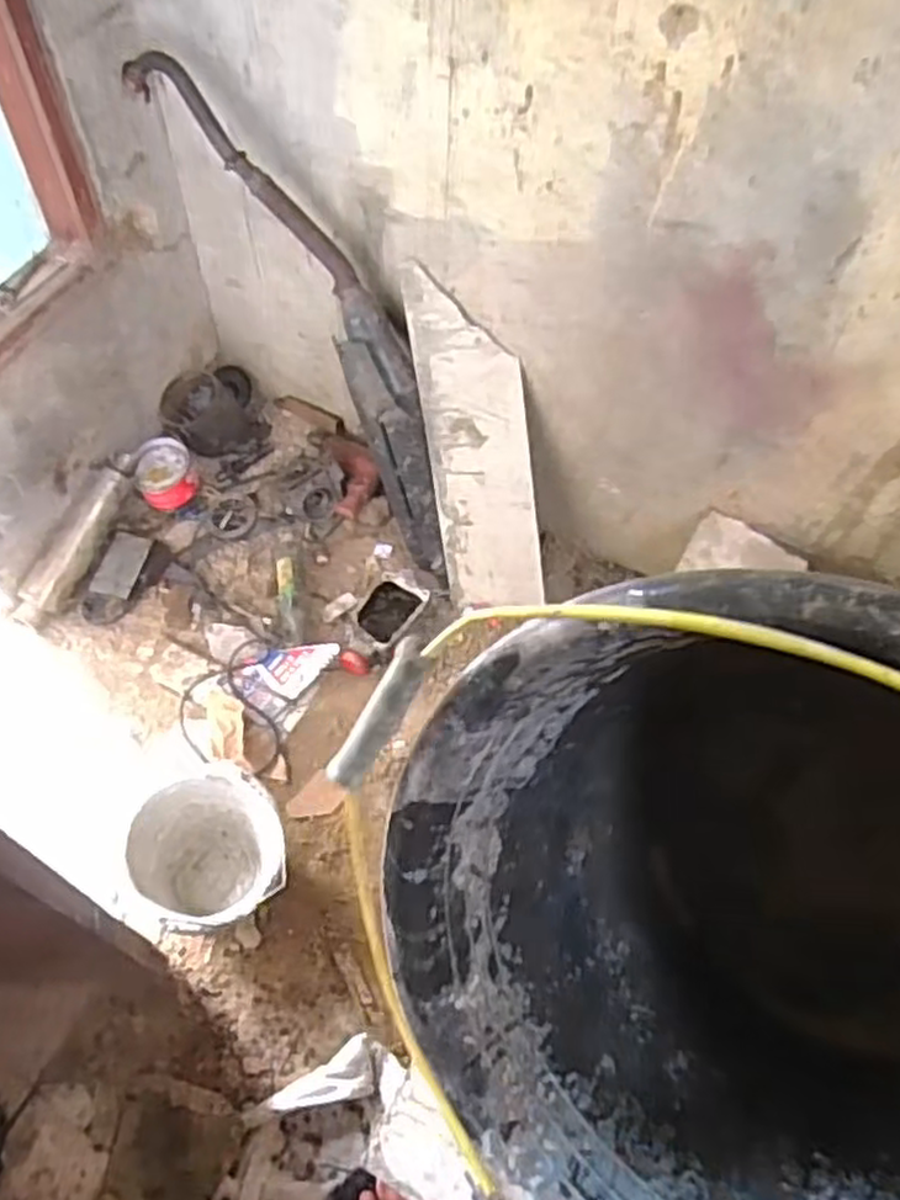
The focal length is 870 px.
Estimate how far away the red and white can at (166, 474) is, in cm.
181.8
